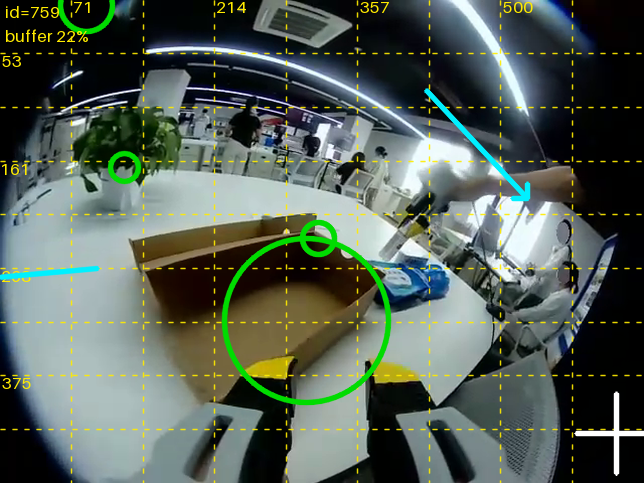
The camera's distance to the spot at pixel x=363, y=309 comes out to 32.5 centimetres.
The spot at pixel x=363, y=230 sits 78.2 centimetres from the camera.
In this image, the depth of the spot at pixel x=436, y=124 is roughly 328.8 centimetres.
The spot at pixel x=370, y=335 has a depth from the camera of 32.8 centimetres.
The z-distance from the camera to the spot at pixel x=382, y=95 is 331.1 centimetres.
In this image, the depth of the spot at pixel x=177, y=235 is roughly 30.2 centimetres.
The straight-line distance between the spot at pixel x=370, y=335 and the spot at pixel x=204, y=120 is 538.2 centimetres.
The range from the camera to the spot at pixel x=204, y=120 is 337.9 centimetres.
